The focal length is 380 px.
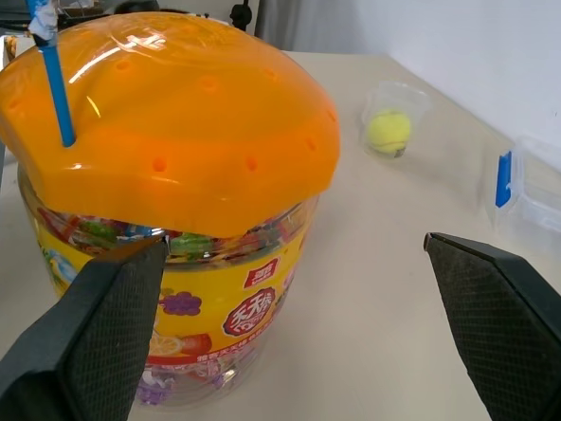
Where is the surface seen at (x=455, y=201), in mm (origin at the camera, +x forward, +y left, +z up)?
(484, -229, 12)

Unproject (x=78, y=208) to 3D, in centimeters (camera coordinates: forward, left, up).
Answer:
(11.4, 6.2, 0.1)

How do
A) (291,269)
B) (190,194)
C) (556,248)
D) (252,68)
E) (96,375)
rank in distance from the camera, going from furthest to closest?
1. (556,248)
2. (291,269)
3. (252,68)
4. (190,194)
5. (96,375)

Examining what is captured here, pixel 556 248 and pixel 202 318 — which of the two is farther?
pixel 556 248

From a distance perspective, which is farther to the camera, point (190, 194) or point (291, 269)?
point (291, 269)

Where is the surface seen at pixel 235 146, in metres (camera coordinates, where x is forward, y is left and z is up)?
(0.119, 0.014, 0.020)

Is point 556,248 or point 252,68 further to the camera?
point 556,248

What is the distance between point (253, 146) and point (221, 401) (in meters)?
0.195

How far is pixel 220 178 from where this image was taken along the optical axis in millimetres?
115

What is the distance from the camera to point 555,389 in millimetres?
58

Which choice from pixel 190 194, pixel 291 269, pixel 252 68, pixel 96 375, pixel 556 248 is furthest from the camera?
pixel 556 248

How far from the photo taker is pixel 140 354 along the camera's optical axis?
0.081 meters

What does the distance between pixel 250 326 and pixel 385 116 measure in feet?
1.331

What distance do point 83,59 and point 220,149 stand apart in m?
0.057

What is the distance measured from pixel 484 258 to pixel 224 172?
7.5 centimetres

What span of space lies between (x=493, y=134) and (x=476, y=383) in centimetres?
71.6

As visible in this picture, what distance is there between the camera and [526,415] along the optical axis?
0.208 feet

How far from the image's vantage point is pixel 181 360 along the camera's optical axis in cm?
17.9

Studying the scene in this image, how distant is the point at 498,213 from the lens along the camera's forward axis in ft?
1.522

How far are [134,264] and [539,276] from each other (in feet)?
0.268

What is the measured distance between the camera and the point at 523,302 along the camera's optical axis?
0.213 feet

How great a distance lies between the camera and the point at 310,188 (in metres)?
0.144

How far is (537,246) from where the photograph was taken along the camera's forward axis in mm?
443
